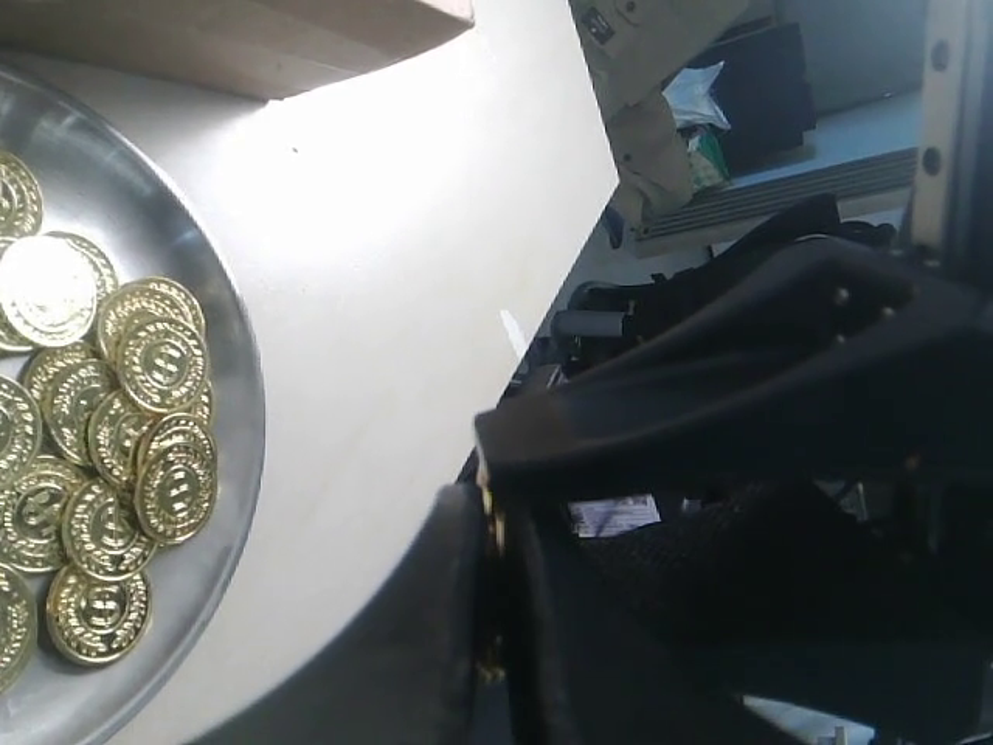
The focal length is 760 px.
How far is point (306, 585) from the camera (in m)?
0.328
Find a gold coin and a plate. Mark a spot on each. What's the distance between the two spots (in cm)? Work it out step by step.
Gold coin: pixel (163, 371), depth ≈ 26.8 cm
Plate: pixel (104, 194), depth ≈ 26.2 cm
Difference in the image plane ≈ 6.3 cm
Depth difference = 26.8 - 26.2 = 0.6 cm
Distance = √(difference in the image plane² + depth difference²) = √(6.3² + 0.6²) = 6.3 cm
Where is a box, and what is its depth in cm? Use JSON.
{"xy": [250, 47], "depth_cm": 27.9}
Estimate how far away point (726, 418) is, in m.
0.105
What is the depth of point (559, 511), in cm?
10.7
